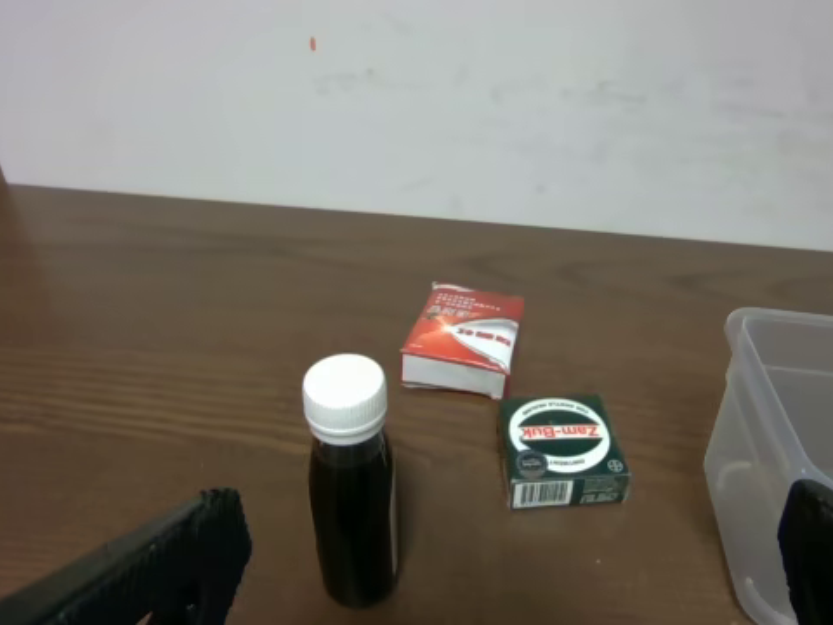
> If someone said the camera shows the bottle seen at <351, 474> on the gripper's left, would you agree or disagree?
Agree
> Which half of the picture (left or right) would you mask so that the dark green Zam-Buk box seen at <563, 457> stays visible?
Left
